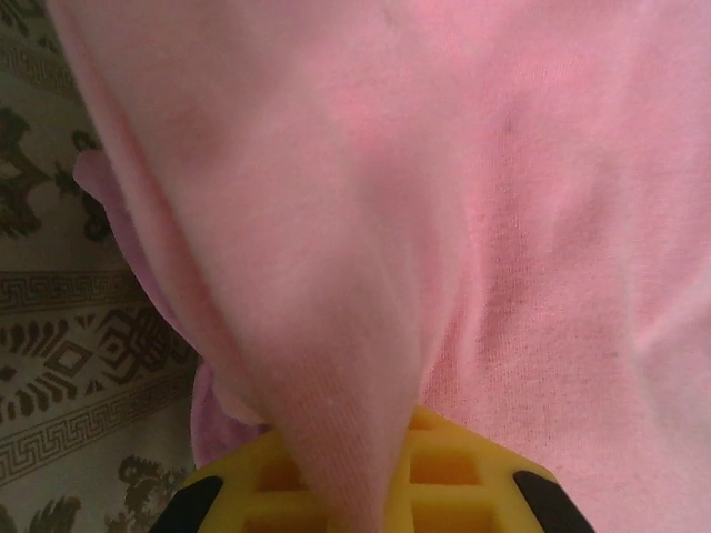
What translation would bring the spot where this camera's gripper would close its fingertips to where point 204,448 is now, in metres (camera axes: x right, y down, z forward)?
(-0.058, 0.032, 0.063)

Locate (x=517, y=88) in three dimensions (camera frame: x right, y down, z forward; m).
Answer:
(0.048, -0.055, 0.132)

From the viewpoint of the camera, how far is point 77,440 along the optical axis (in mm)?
159

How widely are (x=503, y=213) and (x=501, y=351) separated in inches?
1.59

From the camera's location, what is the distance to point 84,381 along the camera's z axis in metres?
0.167

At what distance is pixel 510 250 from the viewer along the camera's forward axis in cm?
12.7

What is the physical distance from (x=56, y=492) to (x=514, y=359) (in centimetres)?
15.9

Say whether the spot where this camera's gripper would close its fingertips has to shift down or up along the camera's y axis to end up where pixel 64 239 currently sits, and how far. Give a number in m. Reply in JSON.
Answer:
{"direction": "up", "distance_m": 0.045}

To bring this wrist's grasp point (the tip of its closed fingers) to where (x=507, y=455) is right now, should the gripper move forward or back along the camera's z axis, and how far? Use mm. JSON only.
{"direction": "back", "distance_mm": 25}

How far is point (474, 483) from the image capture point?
0.066 meters

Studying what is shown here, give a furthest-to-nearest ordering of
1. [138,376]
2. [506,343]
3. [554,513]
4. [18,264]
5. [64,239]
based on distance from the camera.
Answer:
[138,376] → [64,239] → [18,264] → [506,343] → [554,513]

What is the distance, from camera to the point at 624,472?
121 millimetres

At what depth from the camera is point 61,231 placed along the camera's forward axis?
0.168m

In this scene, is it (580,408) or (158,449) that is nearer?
(580,408)

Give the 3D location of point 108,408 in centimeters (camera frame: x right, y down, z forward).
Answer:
(-10.2, 5.8, 17.5)

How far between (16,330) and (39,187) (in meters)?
0.055

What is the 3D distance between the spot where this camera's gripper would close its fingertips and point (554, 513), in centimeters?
4.5

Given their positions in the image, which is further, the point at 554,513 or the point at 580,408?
the point at 580,408

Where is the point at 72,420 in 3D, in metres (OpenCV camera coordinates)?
(-0.106, 0.057, 0.159)

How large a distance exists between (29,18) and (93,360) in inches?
5.47

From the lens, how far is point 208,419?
0.157 m

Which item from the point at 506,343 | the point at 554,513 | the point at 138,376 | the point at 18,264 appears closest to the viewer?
the point at 554,513

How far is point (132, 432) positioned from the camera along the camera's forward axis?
18.5 centimetres

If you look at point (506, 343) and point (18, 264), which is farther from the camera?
point (18, 264)

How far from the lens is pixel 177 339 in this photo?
8.81 inches

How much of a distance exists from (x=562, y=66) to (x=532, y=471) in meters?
0.122

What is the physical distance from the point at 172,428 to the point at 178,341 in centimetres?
4.3
